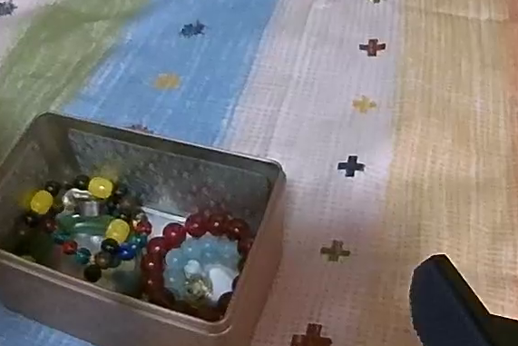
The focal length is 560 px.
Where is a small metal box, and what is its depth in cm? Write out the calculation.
Location: (173, 177)
Endpoints: (86, 340), (155, 136)
Size in the image = √((155 - 86)² + (340 - 136)²) = 215 px
Real size ≈ 10.9 cm
Depth = focal length × real size / size in the image = 560 × 10.9 / 215 = 28.4 cm
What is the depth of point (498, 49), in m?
0.387
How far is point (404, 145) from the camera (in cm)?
33.6
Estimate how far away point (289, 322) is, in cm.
26.6
